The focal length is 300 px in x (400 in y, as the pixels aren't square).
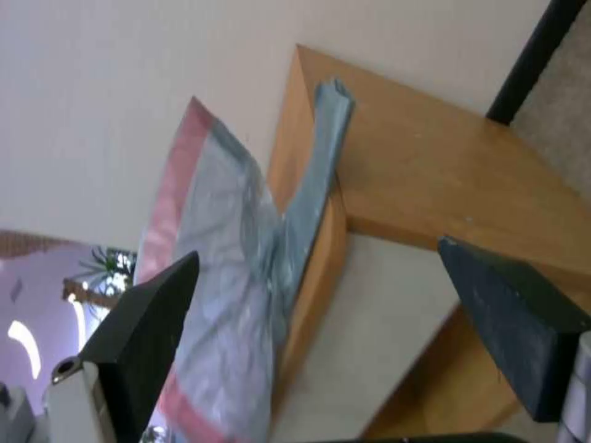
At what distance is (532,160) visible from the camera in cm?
49.6

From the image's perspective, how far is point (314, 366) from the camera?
34.7 cm

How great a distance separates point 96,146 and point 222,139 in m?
0.37

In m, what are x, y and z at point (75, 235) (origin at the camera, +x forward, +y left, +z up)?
(0.614, 0.457, -0.021)

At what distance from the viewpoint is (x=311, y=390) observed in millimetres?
374

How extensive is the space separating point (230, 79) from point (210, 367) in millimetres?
358

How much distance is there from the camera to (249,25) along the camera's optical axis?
46.1 cm

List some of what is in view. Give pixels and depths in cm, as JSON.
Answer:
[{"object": "table", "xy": [431, 171], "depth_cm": 34.5}, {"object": "garbage bag", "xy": [228, 271], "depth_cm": 28.0}]

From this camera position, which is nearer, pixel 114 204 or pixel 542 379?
pixel 542 379

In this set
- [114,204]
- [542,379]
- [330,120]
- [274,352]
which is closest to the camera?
[542,379]

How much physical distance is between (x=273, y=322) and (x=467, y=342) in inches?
16.22

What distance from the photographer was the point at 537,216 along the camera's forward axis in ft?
1.21

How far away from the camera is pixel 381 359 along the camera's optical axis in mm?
368

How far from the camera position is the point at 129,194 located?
58.2 centimetres

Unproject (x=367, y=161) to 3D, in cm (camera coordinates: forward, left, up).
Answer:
(30.9, -7.3, 4.7)

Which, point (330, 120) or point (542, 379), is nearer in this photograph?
point (542, 379)

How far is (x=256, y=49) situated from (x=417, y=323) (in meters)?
0.38

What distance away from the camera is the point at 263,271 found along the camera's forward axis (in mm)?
296
